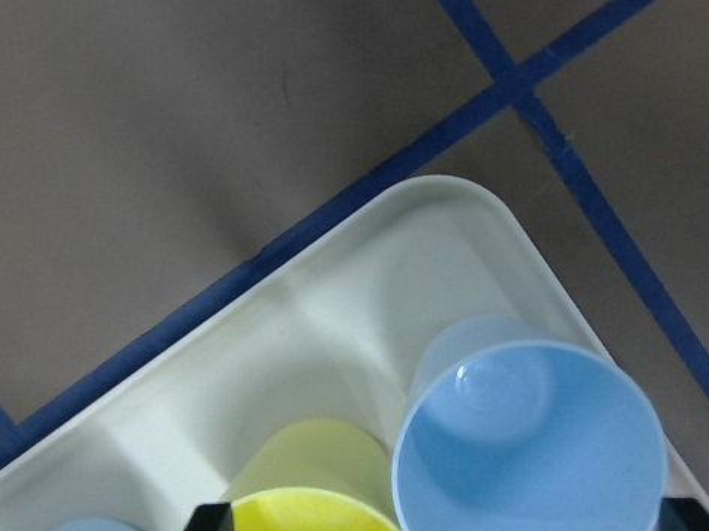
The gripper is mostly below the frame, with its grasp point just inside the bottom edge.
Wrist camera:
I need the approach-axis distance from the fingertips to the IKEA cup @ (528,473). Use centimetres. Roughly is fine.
9 cm
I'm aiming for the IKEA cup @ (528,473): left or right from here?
Right
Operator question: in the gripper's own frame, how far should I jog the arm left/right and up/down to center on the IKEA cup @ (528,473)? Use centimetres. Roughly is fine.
Right: 4 cm; down: 3 cm
